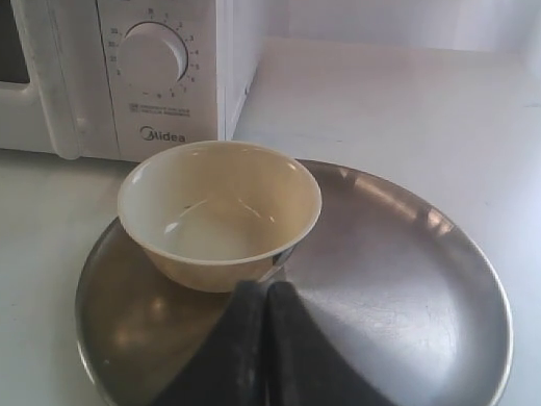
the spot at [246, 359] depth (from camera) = 8.5 centimetres
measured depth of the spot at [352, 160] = 47.5 centimetres
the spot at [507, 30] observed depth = 72.4 centimetres
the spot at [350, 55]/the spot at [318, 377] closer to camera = the spot at [318, 377]
